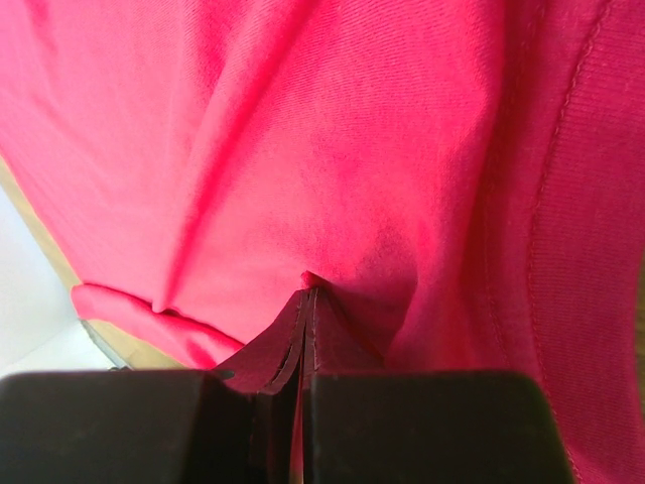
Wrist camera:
<question>Looking at this photo, what's the depth of the surface at column 619, row 325? Report lengths in mm.</question>
<answer>around 84 millimeters</answer>
<question>Looking at this photo, what's the depth of the surface at column 347, row 270? Report lengths in mm.</question>
<answer>around 125 millimeters</answer>
<question>Looking at this photo, what's the depth of the surface at column 288, row 317? Report lengths in mm.</question>
<answer>around 113 millimeters</answer>
<question>Looking at this photo, what's the depth of the surface at column 520, row 417? Report lengths in mm.</question>
<answer>around 31 millimeters</answer>
<question>Looking at this photo, what's the depth of the surface at column 616, row 297? Report lengths in mm.</question>
<answer>around 82 millimeters</answer>
<question>Looking at this photo, what's the depth of the surface at column 599, row 419? Report lengths in mm.</question>
<answer>around 99 millimeters</answer>
